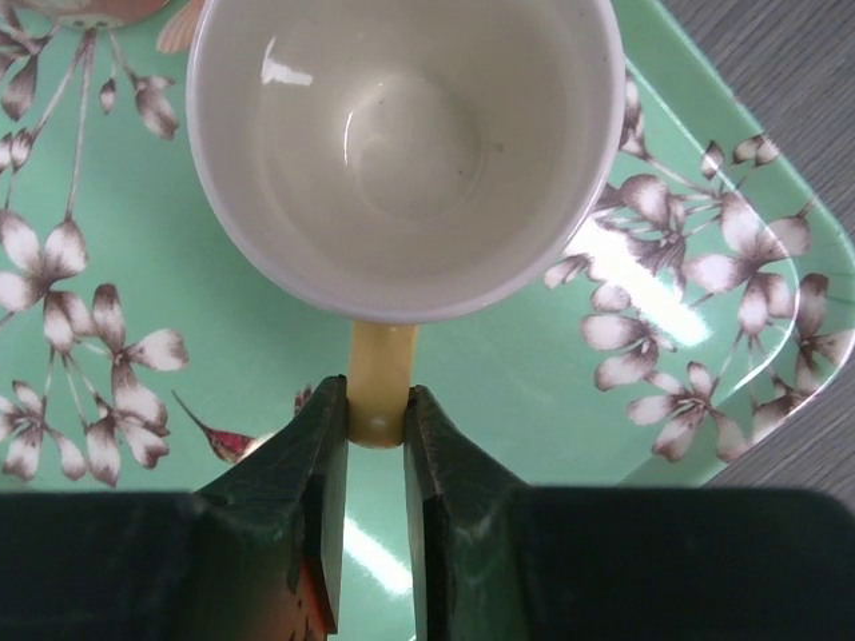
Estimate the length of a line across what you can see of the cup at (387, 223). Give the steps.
Actual size ≈ 6.8 cm
Opposite edges: (221, 223), (580, 223)
Size in pixels = 580 - 221 = 359 px
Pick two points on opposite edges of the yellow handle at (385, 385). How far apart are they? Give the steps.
Actual size ≈ 1.4 cm
Opposite edges: (347, 381), (407, 388)
Size in pixels = √((407 - 347)² + (388 - 381)²) = 60 px
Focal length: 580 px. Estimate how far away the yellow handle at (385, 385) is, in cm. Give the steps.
Depth = focal length × actual size / size in pixels = 580 × 1.4 / 60 = 13.5 cm
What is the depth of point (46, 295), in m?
0.224
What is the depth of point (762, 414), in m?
0.208
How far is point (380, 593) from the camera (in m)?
0.247
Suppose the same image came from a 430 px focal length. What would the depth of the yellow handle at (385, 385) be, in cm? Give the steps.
Depth = focal length × actual size / size in pixels = 430 × 1.4 / 60 = 10.0 cm
